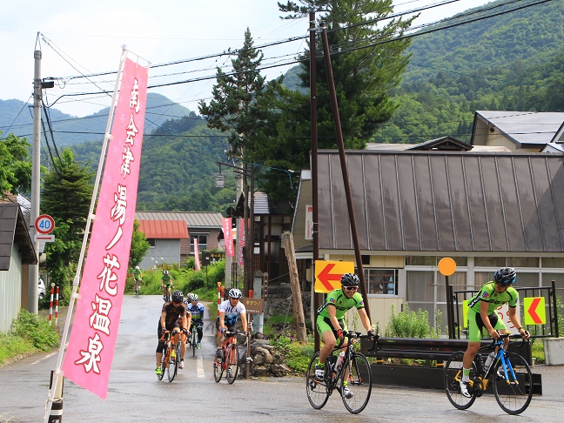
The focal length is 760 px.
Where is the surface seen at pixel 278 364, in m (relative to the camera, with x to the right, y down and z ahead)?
(-0.09, 3.37, 16.75)

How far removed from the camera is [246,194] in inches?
1447

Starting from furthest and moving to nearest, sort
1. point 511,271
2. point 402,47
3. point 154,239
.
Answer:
point 154,239, point 402,47, point 511,271

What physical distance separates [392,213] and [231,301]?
10953 millimetres

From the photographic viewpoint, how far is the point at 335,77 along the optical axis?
3567cm

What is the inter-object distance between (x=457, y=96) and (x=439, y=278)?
54254mm

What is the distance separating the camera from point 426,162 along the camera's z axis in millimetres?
25767

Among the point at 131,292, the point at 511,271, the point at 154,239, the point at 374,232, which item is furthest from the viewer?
the point at 154,239

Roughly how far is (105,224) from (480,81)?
75.0m

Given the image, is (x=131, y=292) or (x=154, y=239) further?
(x=154, y=239)

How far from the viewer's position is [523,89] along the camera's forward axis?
203ft

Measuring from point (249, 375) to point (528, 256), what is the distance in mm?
11790

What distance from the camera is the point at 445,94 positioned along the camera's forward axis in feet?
251

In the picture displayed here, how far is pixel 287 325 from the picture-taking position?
30.5m

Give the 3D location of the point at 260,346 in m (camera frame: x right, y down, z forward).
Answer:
(-0.47, 3.01, 16.86)

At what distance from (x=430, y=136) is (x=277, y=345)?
141 feet

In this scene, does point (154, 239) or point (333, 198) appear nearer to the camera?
point (333, 198)

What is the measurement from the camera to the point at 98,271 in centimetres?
617

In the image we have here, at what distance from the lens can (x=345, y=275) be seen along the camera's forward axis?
1004 cm

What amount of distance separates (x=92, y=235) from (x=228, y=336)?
889cm

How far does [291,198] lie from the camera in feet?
122

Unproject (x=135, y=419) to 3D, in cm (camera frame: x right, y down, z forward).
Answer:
(-175, 248, 906)

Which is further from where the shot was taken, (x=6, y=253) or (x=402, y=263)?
(x=402, y=263)
